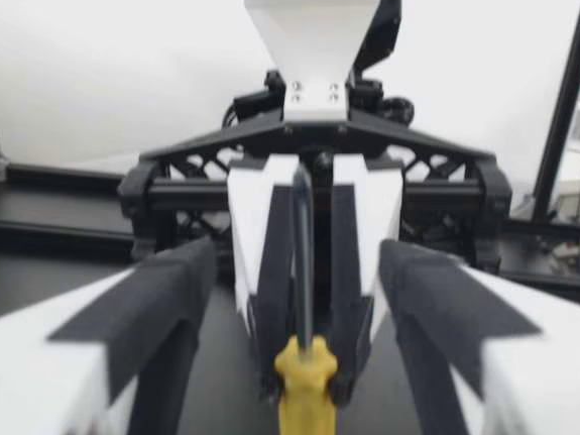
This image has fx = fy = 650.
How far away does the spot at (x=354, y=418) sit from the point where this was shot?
about 48.4 centimeters
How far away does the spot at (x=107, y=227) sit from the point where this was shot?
about 73.5 centimeters
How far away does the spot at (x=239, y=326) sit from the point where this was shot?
about 58.2 centimeters
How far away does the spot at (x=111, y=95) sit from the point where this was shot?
about 88.6 centimeters
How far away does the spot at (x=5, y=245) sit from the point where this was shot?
about 67.6 centimeters
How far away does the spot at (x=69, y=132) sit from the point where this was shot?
about 89.0 centimeters
